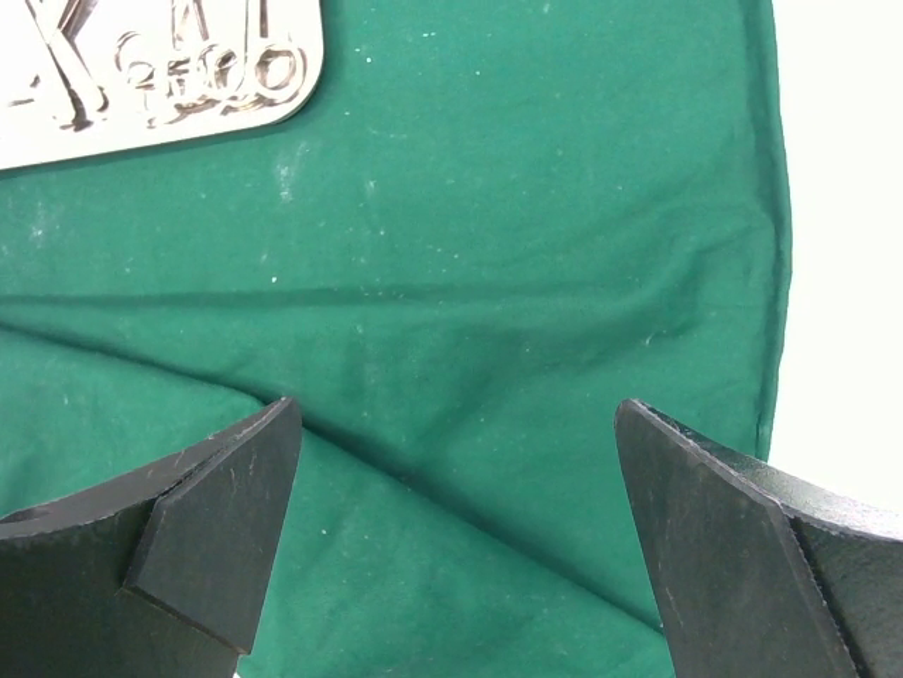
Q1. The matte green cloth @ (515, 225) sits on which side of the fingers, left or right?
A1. Right.

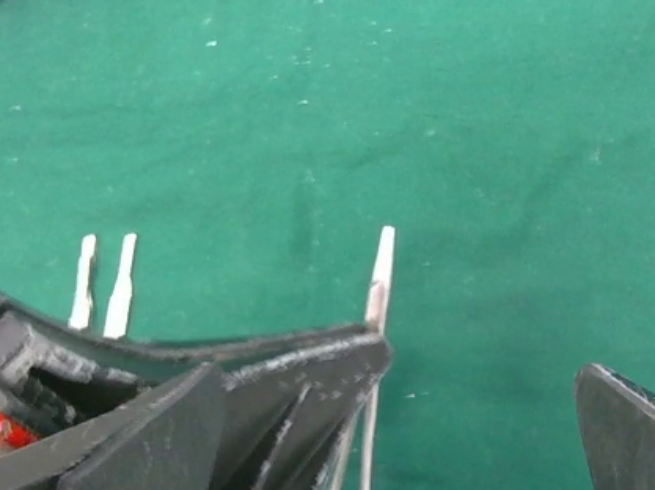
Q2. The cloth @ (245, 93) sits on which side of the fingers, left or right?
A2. Left.

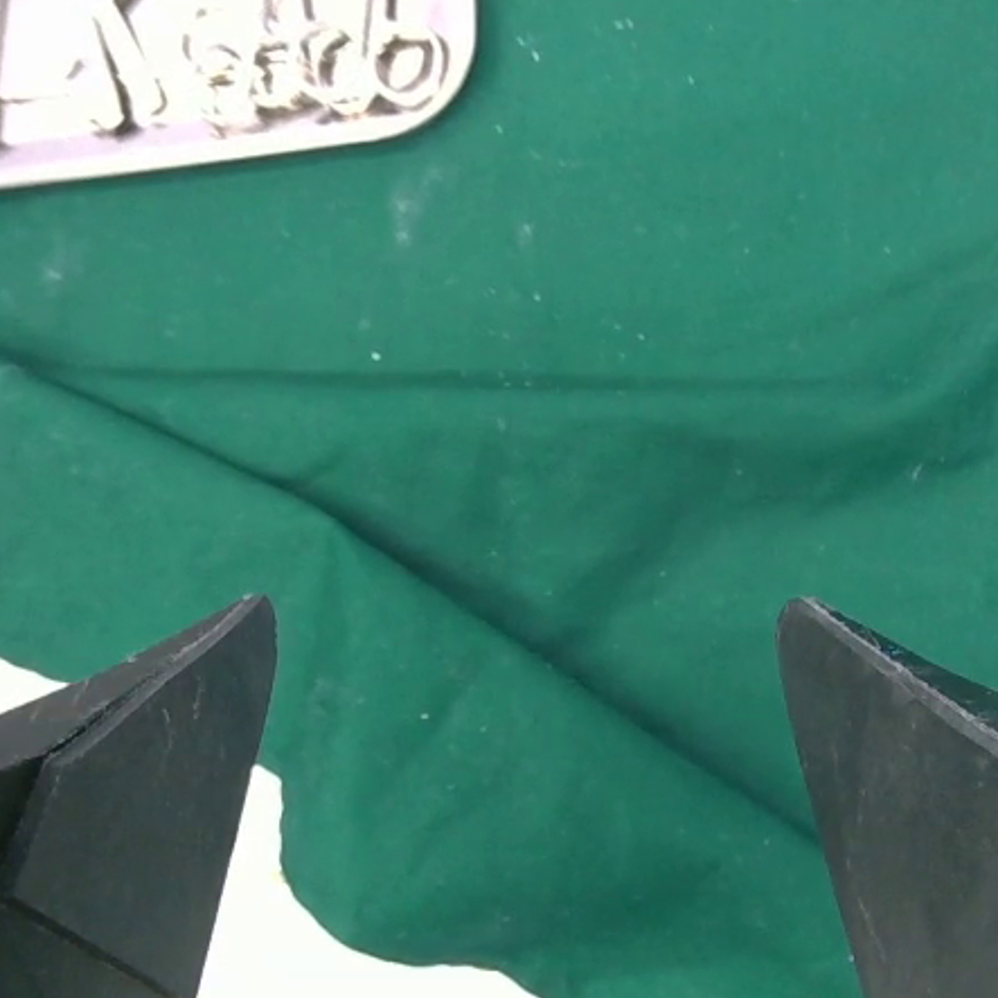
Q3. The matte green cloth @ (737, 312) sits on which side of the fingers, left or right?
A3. Right.

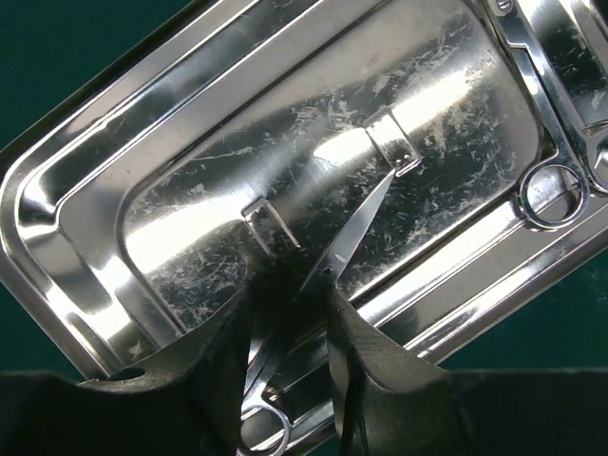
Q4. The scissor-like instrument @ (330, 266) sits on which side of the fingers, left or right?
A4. Right.

